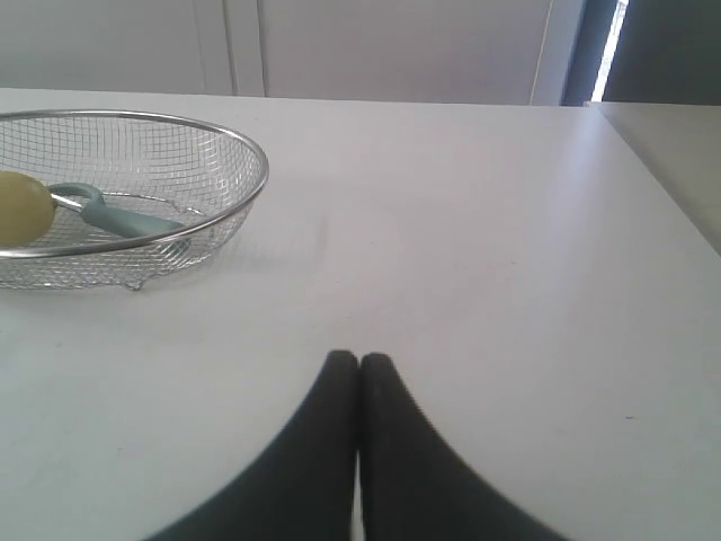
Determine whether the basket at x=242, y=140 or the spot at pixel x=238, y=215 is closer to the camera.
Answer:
The spot at pixel x=238, y=215
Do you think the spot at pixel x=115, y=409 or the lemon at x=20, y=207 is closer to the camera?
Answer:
The spot at pixel x=115, y=409
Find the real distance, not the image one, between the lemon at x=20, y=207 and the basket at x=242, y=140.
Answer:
About 16.8 cm
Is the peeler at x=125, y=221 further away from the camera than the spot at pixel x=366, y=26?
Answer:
No
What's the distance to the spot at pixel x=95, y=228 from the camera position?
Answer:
About 46.6 cm
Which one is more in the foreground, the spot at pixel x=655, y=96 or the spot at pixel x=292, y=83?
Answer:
The spot at pixel x=655, y=96
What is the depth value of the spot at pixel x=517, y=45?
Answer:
About 91.2 cm
